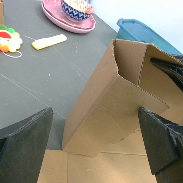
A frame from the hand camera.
what's the real distance the dark grey desk near x=27, y=84 to the matt brown cardboard paper box near x=114, y=103
(Unit: mm) 218
Depth to the point at x=69, y=107, please. (Unit: mm) 311
Which is nearer in depth, the dark grey desk near x=27, y=84 or the matt brown cardboard paper box near x=114, y=103? matt brown cardboard paper box
Tell me if the point at x=142, y=13 is farther away than the point at x=5, y=23. True or false? True
Distance to the point at x=57, y=144 exceeds distance to the point at x=95, y=104 by how much (mm)? 90
